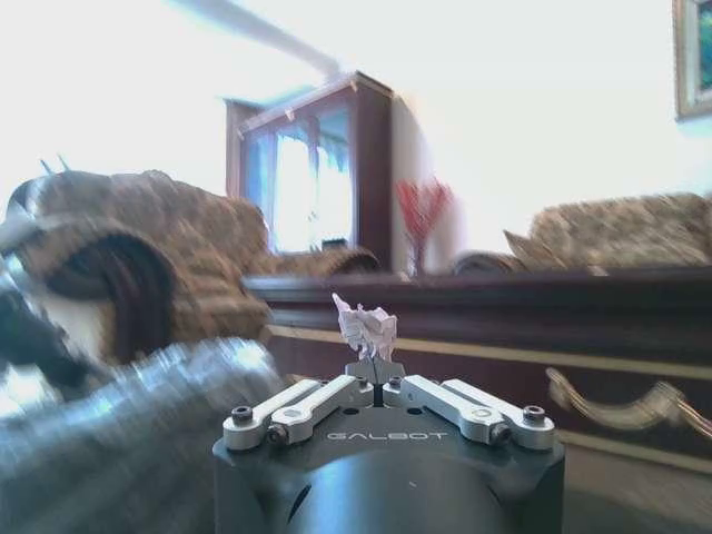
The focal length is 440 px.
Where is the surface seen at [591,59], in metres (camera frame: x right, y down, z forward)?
(1.359, -1.198, 2.442)

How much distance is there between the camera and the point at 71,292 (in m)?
1.039

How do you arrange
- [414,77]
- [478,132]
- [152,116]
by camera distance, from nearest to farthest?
[478,132] → [414,77] → [152,116]

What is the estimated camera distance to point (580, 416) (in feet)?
1.651

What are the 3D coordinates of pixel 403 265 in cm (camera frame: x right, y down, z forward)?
(39.0, -4.2, 325.5)

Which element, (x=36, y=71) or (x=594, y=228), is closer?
(x=594, y=228)

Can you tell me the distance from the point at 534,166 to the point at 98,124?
3.218 m

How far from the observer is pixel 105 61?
3.401 metres

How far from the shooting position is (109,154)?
3448 millimetres

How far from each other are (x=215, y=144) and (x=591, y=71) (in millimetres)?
3151

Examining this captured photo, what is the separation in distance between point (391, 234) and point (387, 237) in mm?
45

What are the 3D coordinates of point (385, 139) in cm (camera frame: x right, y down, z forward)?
(26.5, -100.6, 333.4)

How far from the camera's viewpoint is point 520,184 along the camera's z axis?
8.830 ft

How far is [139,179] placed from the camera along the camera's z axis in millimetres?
1797

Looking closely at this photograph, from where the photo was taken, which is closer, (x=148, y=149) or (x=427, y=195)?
(x=427, y=195)

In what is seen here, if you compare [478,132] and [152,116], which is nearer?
[478,132]

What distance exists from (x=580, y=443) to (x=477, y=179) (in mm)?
2591

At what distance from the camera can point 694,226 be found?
1.854 m

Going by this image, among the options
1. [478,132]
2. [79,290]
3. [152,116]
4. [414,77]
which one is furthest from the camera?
[152,116]

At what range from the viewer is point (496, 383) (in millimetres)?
574

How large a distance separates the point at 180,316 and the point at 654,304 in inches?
43.67

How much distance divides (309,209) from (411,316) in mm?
2859

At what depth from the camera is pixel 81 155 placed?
3253 millimetres
